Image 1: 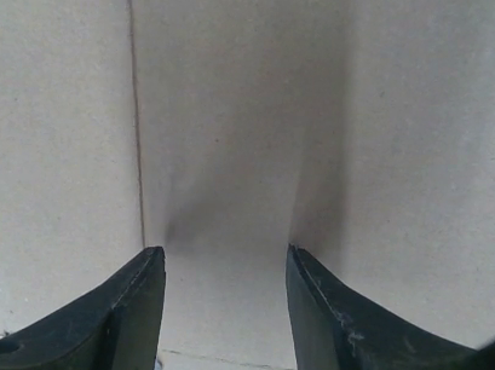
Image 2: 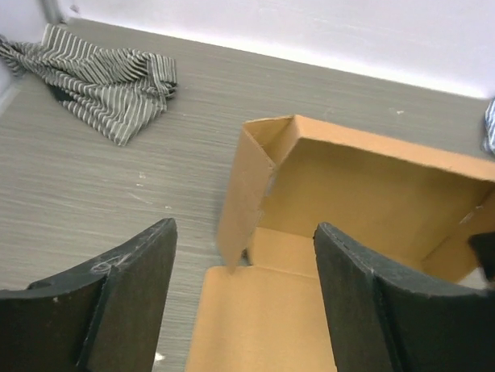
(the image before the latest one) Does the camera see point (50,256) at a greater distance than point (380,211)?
Yes.
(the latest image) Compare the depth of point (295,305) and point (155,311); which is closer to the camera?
Point (155,311).
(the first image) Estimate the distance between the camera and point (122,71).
About 13.4cm.
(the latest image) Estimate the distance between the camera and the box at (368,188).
About 38.0cm.
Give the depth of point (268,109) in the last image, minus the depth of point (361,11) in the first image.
48.2cm.
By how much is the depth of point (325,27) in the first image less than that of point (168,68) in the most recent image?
39.3cm.
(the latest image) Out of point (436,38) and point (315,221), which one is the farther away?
Point (436,38).
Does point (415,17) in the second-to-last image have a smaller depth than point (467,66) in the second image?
Yes.
